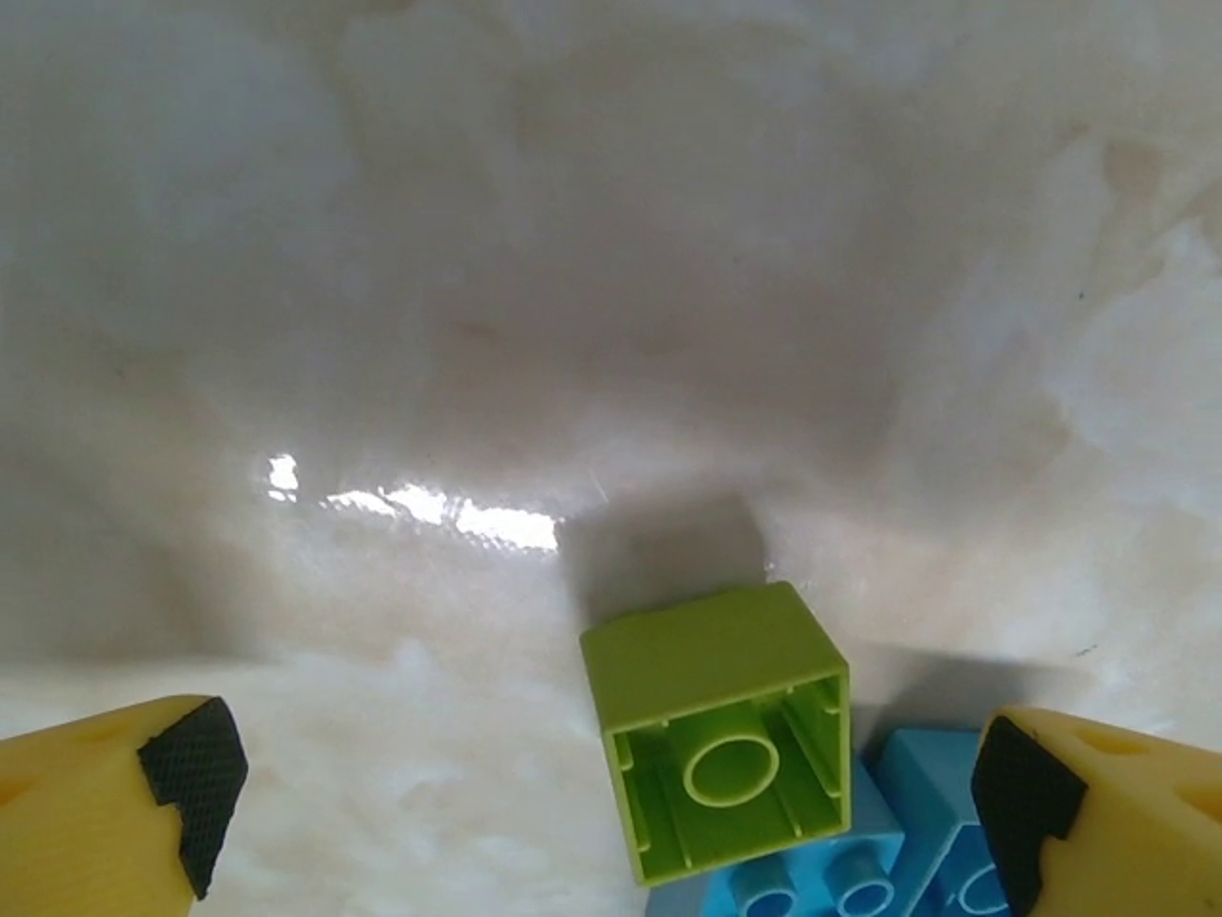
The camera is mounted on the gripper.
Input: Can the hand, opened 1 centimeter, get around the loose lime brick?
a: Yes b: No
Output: b
